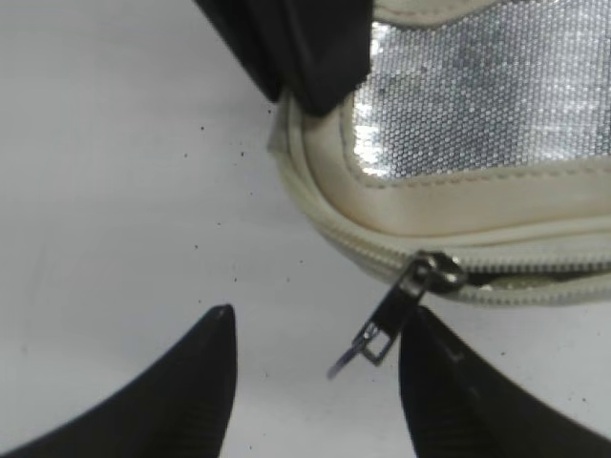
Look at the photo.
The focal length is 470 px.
Prompt: Depth to the spot at (64, 266), please.
Response: about 31.6 cm

Prompt: Depth to the spot at (229, 165), please.
Response: about 28.5 cm

Prompt: Depth to the spot at (255, 117), please.
Response: about 28.2 cm

Prompt: Depth to the spot at (276, 236), please.
Response: about 27.3 cm

Prompt: Depth to the spot at (131, 248), please.
Response: about 30.1 cm

Prompt: Depth to the spot at (105, 265), please.
Response: about 30.6 cm

Prompt: Is the spot at (558, 147) out past 6 cm from the camera? Reply YES or NO.
Response: YES

